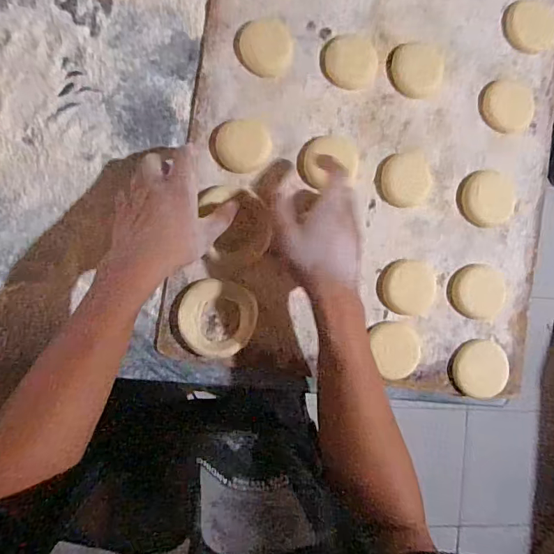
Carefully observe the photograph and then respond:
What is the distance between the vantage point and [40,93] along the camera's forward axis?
0.452 meters

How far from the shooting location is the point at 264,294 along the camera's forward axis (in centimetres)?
48.0

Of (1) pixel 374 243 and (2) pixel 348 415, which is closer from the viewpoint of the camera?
(2) pixel 348 415

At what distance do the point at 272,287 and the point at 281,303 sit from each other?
0.020 m

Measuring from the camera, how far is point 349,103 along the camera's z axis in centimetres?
49.8

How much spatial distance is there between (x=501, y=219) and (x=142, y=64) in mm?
437

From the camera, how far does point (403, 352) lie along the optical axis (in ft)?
1.646

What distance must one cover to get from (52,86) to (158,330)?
27.1 centimetres

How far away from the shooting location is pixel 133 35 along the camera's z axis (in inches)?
18.45

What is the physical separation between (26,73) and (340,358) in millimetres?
418

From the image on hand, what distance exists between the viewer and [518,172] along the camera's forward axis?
522mm

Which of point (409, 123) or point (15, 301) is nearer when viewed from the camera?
point (15, 301)

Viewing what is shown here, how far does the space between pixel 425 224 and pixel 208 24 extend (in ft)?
1.061

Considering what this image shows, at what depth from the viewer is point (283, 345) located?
487 mm

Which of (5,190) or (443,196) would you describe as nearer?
(5,190)

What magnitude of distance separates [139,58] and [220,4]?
104mm

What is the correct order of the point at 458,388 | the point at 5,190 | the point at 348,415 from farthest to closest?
the point at 458,388 > the point at 5,190 > the point at 348,415

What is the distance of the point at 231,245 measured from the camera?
1.533 ft

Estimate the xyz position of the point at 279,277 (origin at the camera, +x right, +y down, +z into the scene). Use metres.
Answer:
(0.003, 0.000, 0.482)

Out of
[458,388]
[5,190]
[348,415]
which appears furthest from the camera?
[458,388]

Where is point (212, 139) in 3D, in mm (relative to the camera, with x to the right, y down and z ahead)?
(-69, -146, 475)

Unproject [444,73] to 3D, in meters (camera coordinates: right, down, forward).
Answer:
(0.193, -0.235, 0.514)

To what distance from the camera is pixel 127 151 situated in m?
0.468
